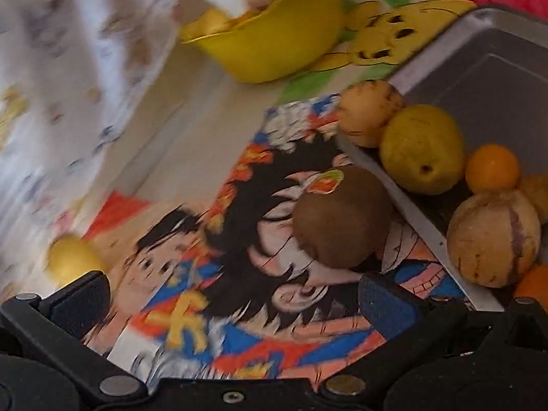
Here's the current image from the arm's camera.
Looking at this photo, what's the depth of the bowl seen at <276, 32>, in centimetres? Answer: 37.8 cm
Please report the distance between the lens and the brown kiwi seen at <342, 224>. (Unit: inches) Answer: 7.9 in
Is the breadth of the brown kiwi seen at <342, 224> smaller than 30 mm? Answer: No
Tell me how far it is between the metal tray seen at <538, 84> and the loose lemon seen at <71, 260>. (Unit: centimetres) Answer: 42.3 cm
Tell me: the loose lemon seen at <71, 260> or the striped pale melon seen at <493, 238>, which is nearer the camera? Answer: The striped pale melon
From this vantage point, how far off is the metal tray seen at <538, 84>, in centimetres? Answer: 20.6 cm
